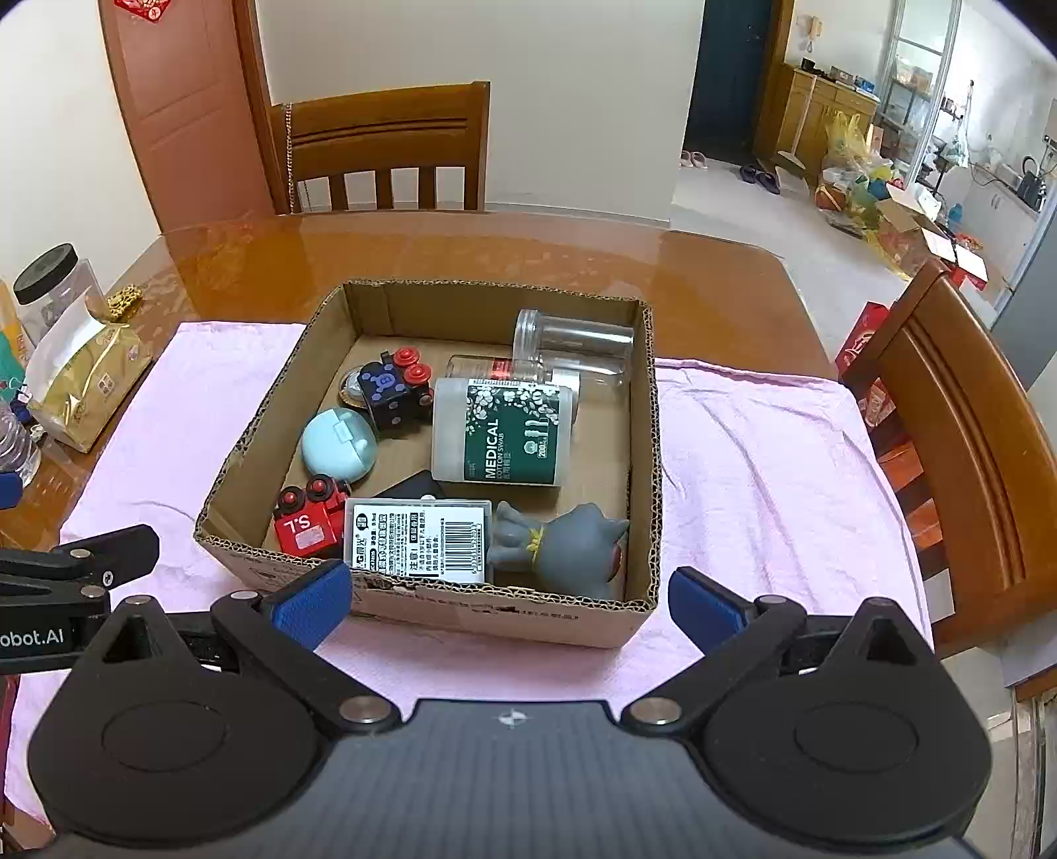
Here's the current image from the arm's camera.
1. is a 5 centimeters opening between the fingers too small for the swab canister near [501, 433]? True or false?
True
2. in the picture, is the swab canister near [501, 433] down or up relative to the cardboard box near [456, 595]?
Up
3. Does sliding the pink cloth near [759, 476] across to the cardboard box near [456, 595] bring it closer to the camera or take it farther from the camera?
Closer
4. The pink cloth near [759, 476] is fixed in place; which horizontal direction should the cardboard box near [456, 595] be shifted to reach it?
Right
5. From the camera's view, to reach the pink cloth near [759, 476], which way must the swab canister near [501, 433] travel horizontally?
Right
